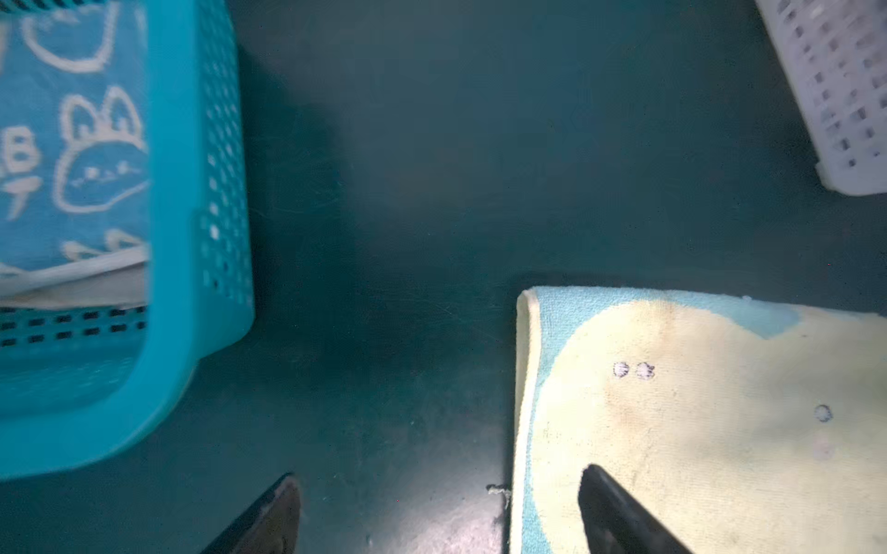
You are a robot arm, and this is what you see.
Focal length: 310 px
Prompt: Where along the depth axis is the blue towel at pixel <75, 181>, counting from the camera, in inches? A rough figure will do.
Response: 6

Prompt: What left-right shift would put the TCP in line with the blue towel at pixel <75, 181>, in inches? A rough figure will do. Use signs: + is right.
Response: -7

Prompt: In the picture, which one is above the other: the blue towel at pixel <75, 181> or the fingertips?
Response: the blue towel at pixel <75, 181>

